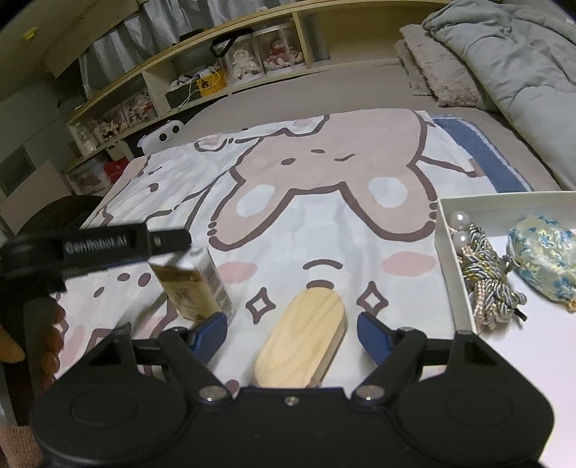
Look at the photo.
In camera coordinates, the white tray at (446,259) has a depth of 0.187 metres.
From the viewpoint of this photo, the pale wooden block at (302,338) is 0.183 metres away.
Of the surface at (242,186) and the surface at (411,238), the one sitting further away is the surface at (242,186).
